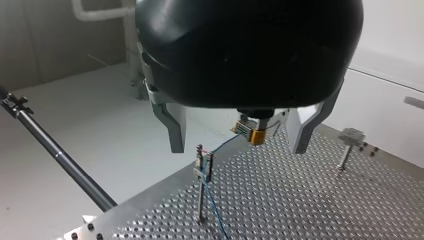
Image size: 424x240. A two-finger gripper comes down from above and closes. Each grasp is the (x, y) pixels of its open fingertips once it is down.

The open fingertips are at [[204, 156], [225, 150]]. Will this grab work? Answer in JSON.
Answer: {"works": false, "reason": "misses"}

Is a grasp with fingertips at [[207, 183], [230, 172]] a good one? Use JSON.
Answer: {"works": false, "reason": "misses"}

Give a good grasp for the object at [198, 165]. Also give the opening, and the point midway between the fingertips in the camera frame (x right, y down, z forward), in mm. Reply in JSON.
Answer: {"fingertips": [[193, 167], [215, 161]], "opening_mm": 41, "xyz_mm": [-17, 63, 501]}

